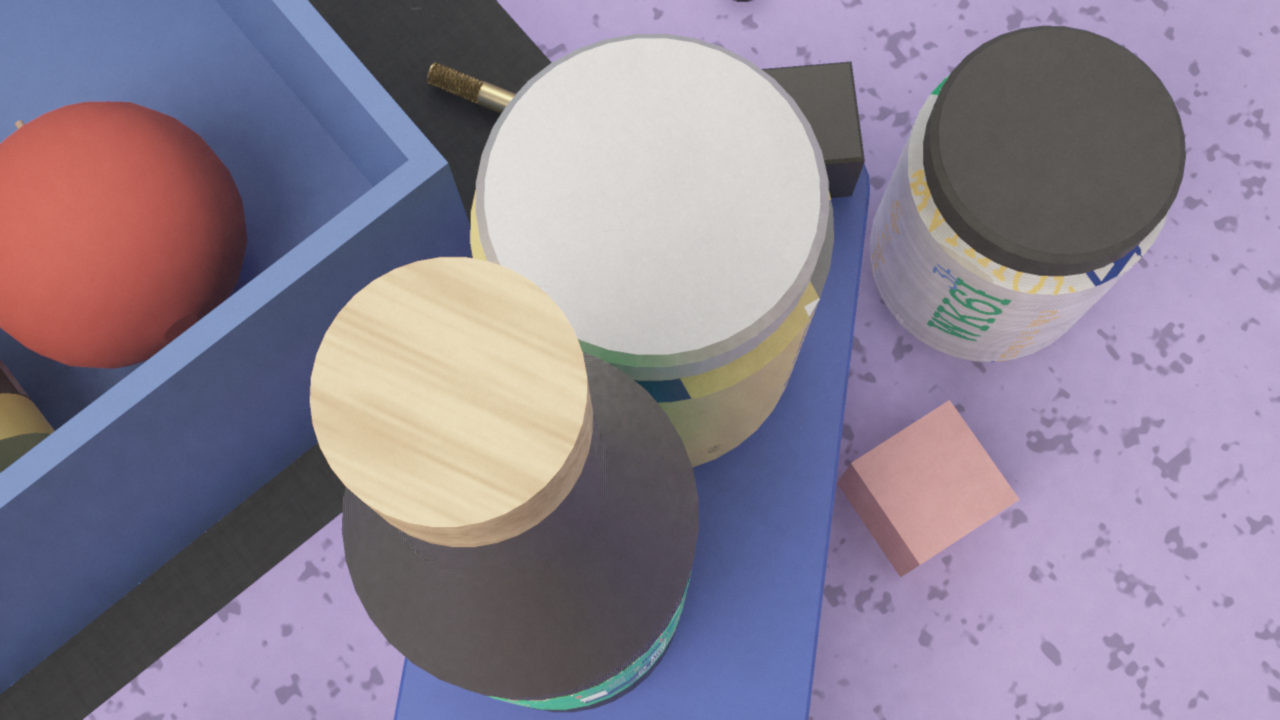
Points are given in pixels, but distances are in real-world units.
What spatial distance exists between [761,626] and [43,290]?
21.5 cm

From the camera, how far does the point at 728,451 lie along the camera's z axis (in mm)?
396

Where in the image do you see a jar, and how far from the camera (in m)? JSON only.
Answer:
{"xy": [1025, 192], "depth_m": 0.391}

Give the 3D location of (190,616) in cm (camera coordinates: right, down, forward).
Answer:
(-13.8, 7.9, 46.4)

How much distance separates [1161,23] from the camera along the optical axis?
511mm

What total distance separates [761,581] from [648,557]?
0.159 meters

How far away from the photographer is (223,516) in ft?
1.546

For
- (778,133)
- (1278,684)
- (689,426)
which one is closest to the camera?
(778,133)

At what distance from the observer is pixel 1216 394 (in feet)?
1.573

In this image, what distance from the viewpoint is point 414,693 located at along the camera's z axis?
0.382m

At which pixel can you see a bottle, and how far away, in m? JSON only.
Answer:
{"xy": [502, 488], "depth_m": 0.161}

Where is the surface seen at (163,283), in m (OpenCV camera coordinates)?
(-0.133, -0.021, 0.424)

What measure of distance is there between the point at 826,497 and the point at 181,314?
192mm

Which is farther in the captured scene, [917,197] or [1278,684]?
[1278,684]

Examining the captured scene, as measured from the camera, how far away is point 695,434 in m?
0.347

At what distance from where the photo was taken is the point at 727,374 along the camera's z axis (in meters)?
0.308

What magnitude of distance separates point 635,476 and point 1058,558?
10.93 inches

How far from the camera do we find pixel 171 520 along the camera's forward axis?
44.1 centimetres

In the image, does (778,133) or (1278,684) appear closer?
(778,133)
